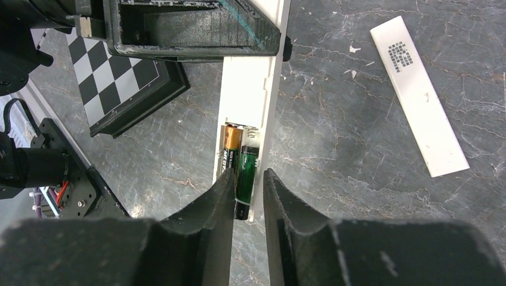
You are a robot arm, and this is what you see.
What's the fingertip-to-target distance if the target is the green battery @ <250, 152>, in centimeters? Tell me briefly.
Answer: 1.2 centimeters.
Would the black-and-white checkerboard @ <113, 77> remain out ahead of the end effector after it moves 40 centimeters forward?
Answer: No.
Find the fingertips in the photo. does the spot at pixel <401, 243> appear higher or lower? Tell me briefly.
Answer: In the photo, the spot at pixel <401, 243> appears lower than the fingertips.
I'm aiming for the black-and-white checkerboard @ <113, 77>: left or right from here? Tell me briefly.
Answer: For the black-and-white checkerboard @ <113, 77>, it's left.
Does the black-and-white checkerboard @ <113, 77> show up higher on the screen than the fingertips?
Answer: Yes.
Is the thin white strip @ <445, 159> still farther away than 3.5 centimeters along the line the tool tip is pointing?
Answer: Yes.
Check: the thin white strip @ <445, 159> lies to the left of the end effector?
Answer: No.
